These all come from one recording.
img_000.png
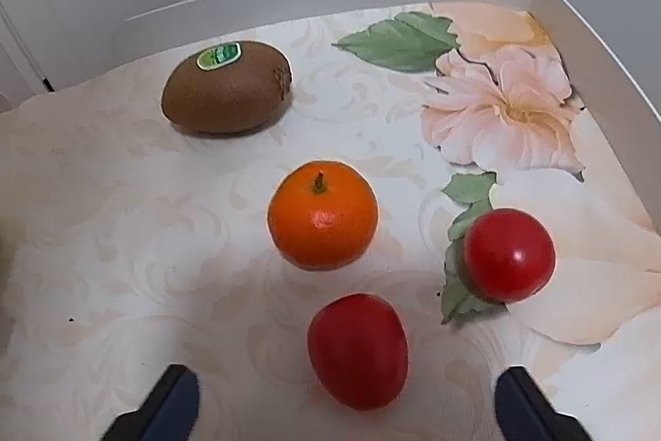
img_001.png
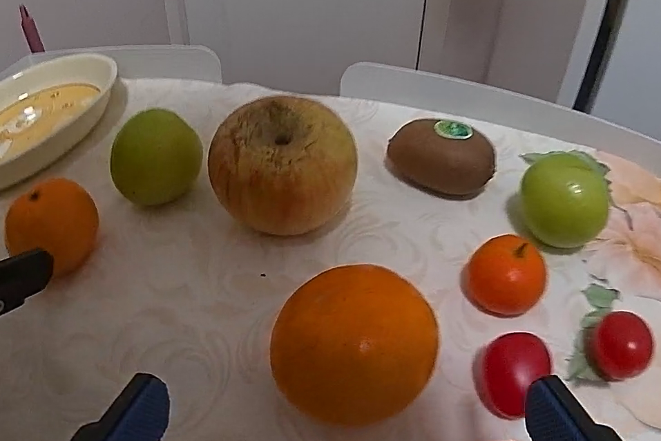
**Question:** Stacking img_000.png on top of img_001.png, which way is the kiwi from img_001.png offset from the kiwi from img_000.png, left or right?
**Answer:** right

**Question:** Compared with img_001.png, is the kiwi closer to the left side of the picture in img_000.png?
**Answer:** yes

